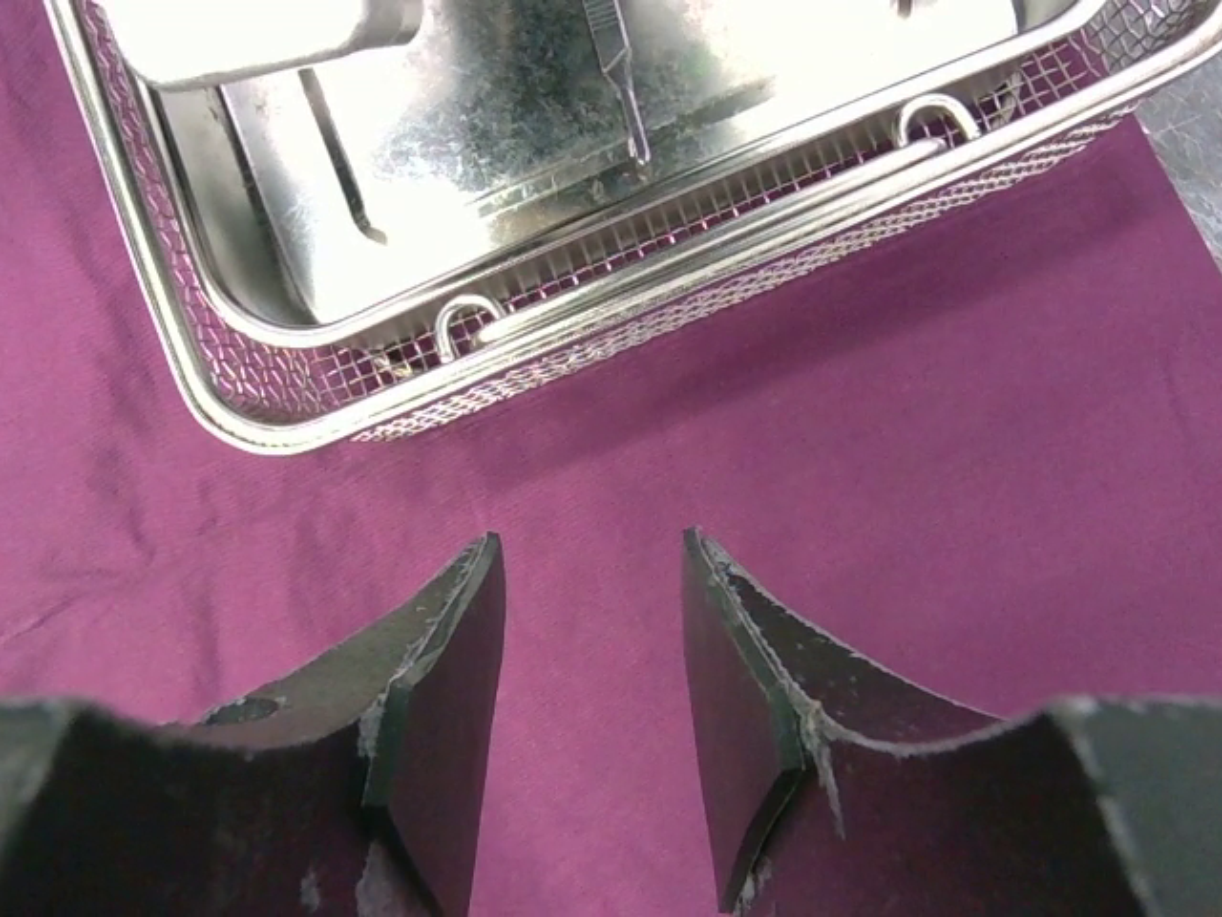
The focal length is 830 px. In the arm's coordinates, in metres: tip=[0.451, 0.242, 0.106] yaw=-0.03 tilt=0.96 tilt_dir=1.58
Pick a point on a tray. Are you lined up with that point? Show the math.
Tray: at (842, 186)
Where the gripper would land if lowered straight down: (609, 540)
Error right in the picture: about 0.052 m
Error up in the picture: about 0.077 m
Picture right, in the arm's axes = (cos(yaw), sin(yaw)) = (cos(-0.03), sin(-0.03)) = (1.000, -0.030)
Picture up, in the arm's axes = (-sin(yaw), cos(yaw)) = (0.030, 1.000)
Move = error right * picture right + error up * picture up = 0.052 * (1.000, -0.030) + 0.077 * (0.030, 1.000) = (0.054, 0.075) m
Goal = tip + move = (0.451, 0.242) + (0.054, 0.075) = (0.505, 0.317) m
Distance to move = sqrt(0.054^2 + 0.075^2) = 0.092 m
Lined up (within 0.02 m)? 0.092 >= 0.02, so no
